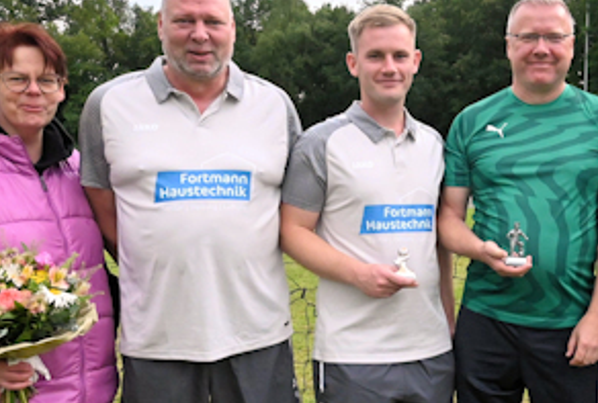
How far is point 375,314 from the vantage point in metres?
3.04

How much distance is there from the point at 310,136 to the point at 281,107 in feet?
0.65

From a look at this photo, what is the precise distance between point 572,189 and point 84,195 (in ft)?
5.78

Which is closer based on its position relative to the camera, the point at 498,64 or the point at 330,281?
the point at 330,281

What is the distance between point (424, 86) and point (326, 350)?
2053 inches

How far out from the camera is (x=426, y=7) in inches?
2458

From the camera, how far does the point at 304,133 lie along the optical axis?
3133mm

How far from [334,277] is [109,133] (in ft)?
3.02

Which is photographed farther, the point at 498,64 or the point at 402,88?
the point at 498,64

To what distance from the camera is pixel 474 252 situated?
2.91 metres

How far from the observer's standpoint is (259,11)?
76.0 meters

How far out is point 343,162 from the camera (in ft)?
10.0

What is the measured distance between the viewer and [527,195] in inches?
118

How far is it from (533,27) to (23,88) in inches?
68.9

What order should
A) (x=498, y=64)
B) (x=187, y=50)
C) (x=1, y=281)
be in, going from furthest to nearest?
(x=498, y=64), (x=187, y=50), (x=1, y=281)

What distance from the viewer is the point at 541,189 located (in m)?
2.98

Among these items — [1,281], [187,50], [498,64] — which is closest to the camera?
[1,281]

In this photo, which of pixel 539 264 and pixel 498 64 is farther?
pixel 498 64

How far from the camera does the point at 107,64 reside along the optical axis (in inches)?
2979

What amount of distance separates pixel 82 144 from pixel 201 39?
0.56 meters

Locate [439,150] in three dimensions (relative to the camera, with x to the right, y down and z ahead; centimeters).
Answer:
(55, -20, 322)

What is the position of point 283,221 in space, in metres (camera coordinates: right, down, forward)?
(-0.05, 0.08, 3.09)

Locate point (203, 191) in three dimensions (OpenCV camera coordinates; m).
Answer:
(-0.32, -0.03, 2.97)
